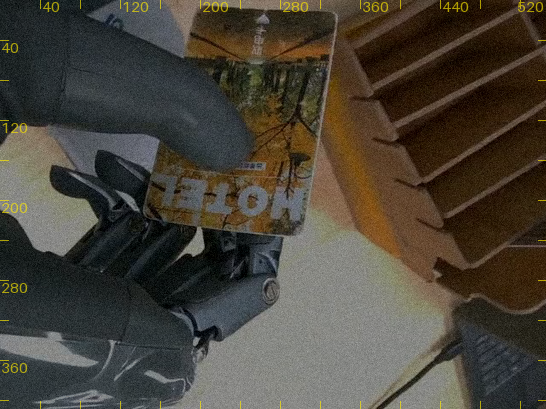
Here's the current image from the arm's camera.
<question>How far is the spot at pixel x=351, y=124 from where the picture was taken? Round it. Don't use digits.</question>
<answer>twenty-two centimetres</answer>
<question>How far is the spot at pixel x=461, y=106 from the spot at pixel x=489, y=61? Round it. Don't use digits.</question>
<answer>three centimetres</answer>
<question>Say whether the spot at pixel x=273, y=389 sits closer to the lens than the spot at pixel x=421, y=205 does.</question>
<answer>no</answer>
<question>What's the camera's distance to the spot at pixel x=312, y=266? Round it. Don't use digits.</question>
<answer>thirty-two centimetres</answer>
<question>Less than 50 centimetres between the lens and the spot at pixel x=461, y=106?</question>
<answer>yes</answer>
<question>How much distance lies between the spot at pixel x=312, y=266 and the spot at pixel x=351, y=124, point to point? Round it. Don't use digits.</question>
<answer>fourteen centimetres</answer>
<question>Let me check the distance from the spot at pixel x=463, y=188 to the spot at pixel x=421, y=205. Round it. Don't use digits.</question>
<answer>three centimetres</answer>
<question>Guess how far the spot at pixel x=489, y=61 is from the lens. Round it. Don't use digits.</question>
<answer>twenty-two centimetres</answer>
